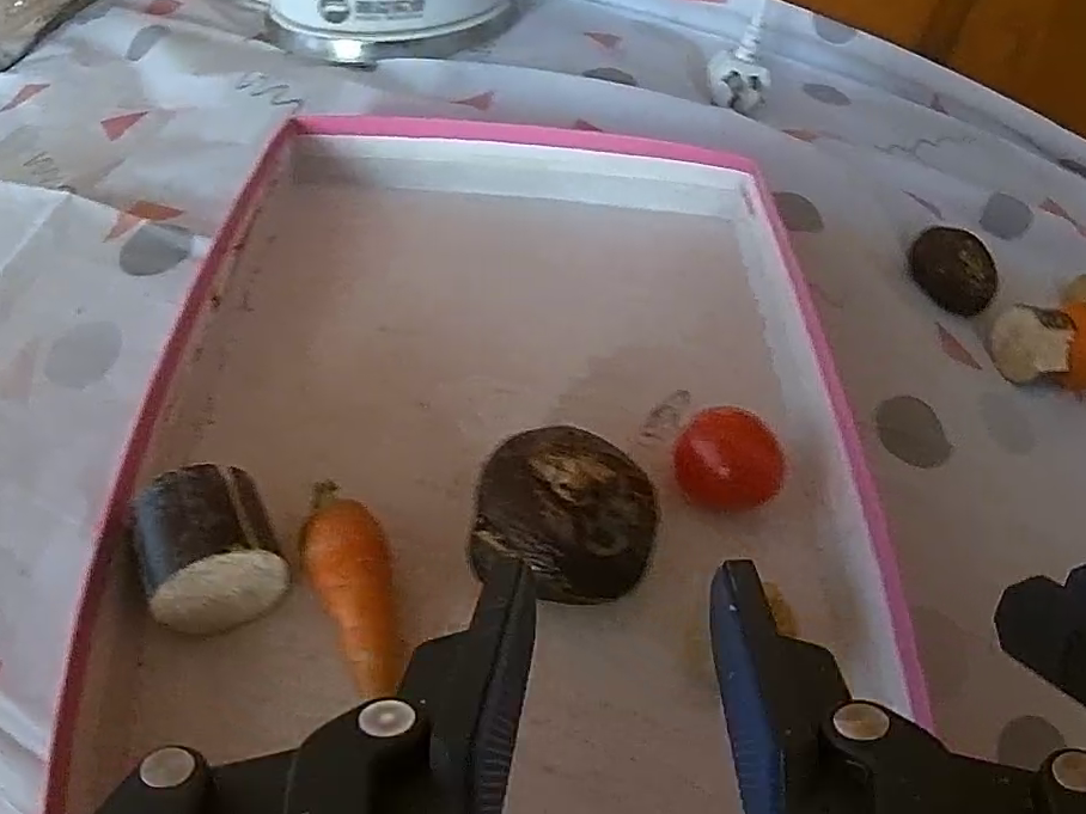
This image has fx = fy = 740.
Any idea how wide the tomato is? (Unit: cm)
3.0
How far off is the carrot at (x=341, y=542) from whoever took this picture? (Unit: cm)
15.7
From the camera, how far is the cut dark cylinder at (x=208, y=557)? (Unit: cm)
13.2
